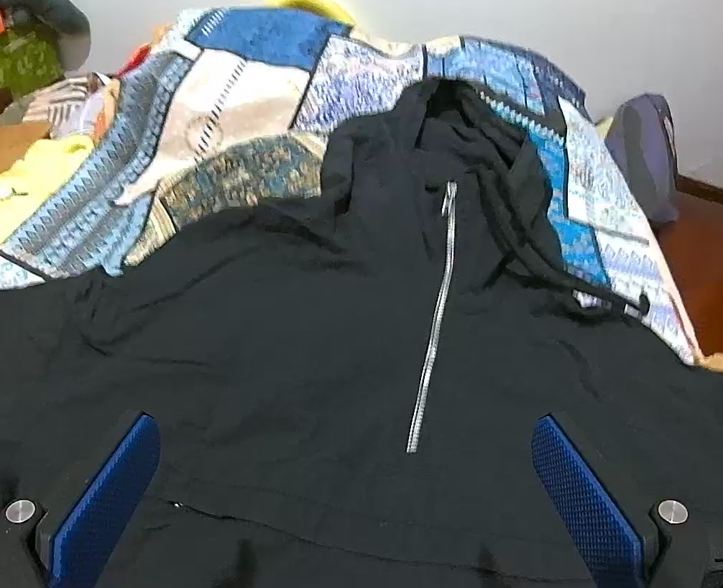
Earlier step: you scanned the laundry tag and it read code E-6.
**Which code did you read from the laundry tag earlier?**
The laundry tag code was E-6.

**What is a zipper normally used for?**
It is used to open and close a garment or bag.

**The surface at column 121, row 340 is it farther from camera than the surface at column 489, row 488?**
yes

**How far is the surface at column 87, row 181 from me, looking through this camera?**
48.8 centimeters

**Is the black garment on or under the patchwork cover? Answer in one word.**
On

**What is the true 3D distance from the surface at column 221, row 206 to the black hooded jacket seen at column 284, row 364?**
19.2 centimeters

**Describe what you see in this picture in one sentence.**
A black garment with a silver front zipper is spread out over a colourful patchwork cover, with two blue gripper fingers at the lower edges of the view.

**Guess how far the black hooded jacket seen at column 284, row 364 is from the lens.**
25.1 centimeters

